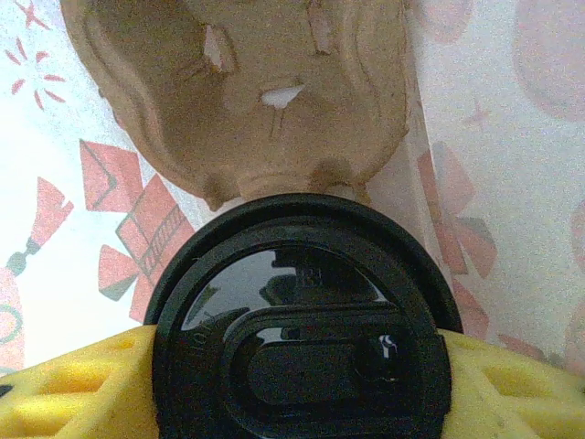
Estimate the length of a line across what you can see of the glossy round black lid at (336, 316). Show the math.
Actual size ≈ 7.9 cm
Endpoints: (147, 316), (458, 316)
Size in pixels = 458 - 147 = 311 px
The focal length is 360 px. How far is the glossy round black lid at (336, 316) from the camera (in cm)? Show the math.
Depth = focal length * actual size / size in pixels = 360 * 7.9 / 311 = 9.1 cm
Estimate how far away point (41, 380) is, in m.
0.068
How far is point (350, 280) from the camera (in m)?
0.085
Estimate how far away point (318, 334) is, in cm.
8.2
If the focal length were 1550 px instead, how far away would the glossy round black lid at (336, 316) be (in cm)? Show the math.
Depth = focal length * actual size / size in pixels = 1550 * 7.9 / 311 = 39.4 cm
